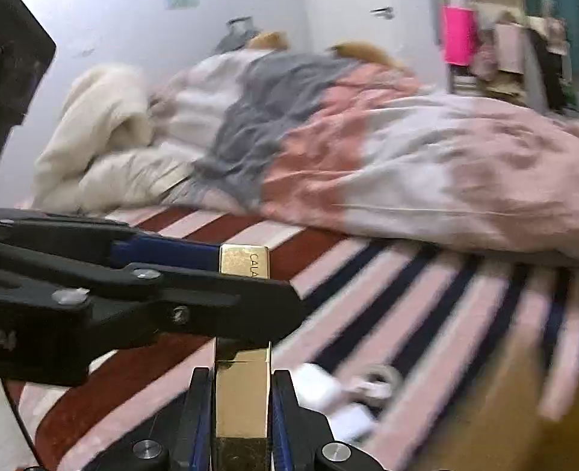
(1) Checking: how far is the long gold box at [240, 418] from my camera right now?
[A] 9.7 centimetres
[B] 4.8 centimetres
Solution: [A] 9.7 centimetres
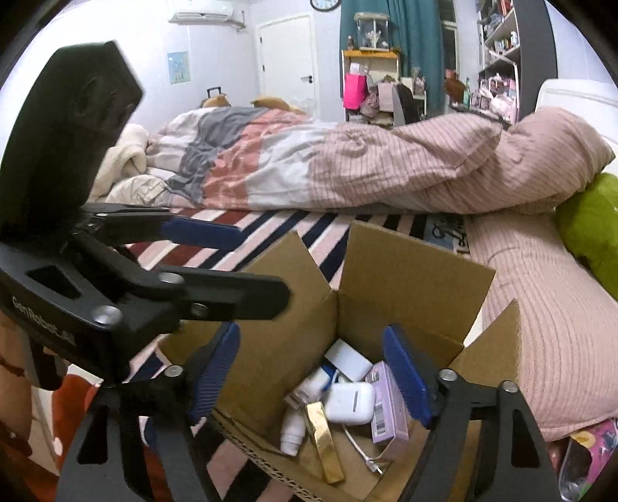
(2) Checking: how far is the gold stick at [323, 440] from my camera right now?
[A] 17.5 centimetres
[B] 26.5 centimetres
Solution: [A] 17.5 centimetres
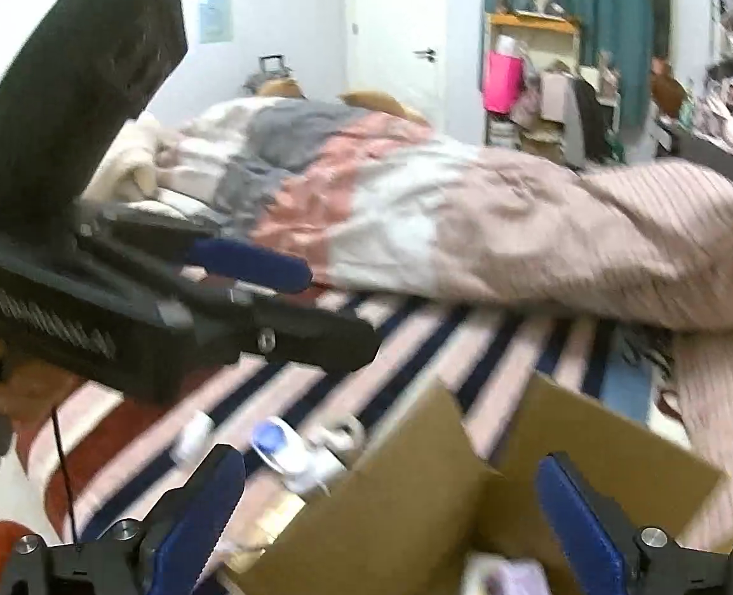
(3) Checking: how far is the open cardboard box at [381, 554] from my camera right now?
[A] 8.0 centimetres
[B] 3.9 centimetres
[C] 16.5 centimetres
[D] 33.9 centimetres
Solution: [C] 16.5 centimetres
